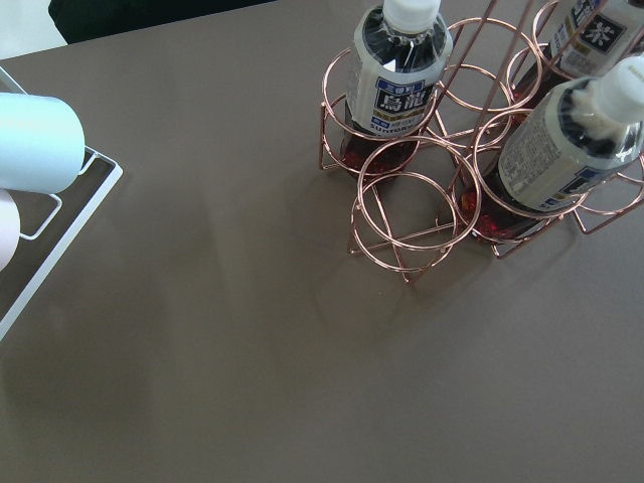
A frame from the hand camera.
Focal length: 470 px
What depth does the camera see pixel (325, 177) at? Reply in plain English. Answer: In this image, the depth of pixel (325, 177) is roughly 0.454 m.
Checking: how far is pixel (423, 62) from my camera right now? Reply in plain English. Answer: Pixel (423, 62) sits 0.283 m from the camera.
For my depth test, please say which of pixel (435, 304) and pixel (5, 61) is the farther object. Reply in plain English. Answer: Depth comparison of pixel (435, 304) and pixel (5, 61): the farther is pixel (5, 61).
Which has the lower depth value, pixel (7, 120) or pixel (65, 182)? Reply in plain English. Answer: In this photo, of pixel (7, 120) and pixel (65, 182), the one closer to the camera is pixel (7, 120).
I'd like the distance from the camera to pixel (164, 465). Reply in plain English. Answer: From the viewpoint of this photo, pixel (164, 465) is 0.375 m away.
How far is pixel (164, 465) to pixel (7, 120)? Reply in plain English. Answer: A string stretched from pixel (164, 465) to pixel (7, 120) would measure 0.279 m.
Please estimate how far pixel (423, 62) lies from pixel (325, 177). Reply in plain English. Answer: The direct distance between pixel (423, 62) and pixel (325, 177) works out to 0.185 m.
